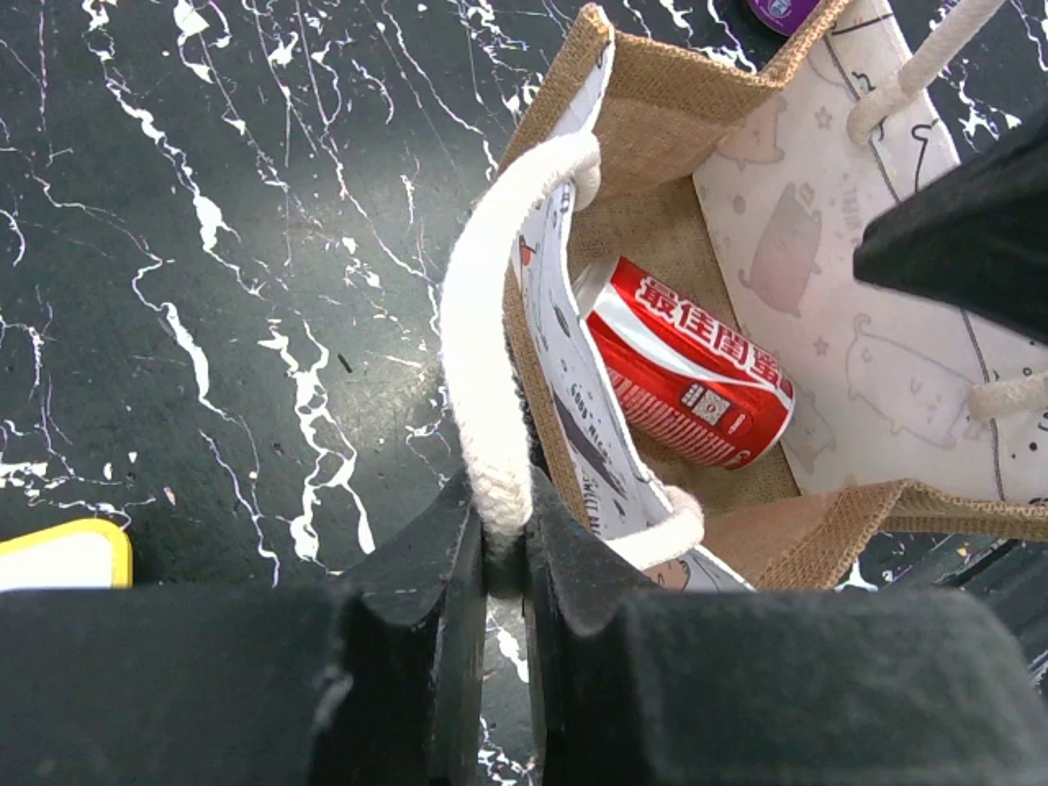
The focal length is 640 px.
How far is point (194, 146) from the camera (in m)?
0.32
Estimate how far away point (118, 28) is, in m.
0.32
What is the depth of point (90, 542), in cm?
25.0
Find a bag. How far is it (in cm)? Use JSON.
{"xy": [657, 102], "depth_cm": 22.3}
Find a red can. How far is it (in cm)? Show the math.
Position in the image: (704, 392)
Edges: (635, 424), (708, 313)
Apparent span = √((708 - 635)² + (424 - 313)²) = 133 px
Real span ≈ 6.1 cm
Distance = focal length × real span / apparent span = 640 × 6.1 / 133 = 29.4 cm
